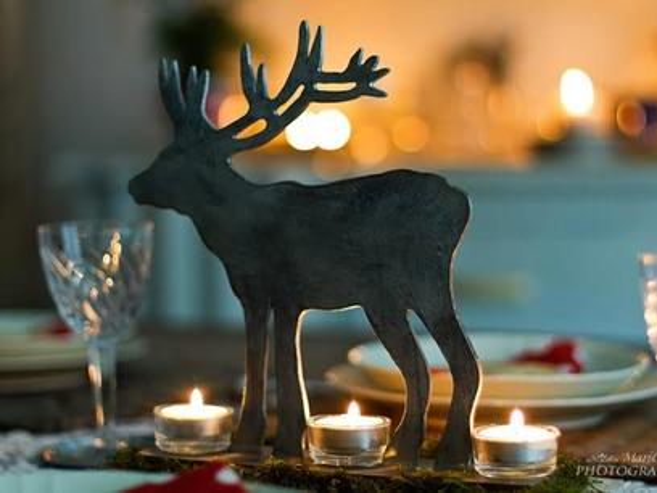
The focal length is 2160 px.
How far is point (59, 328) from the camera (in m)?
1.829
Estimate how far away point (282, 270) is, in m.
1.321
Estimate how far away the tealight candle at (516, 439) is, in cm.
125.5
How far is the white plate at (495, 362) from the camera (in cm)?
151.2
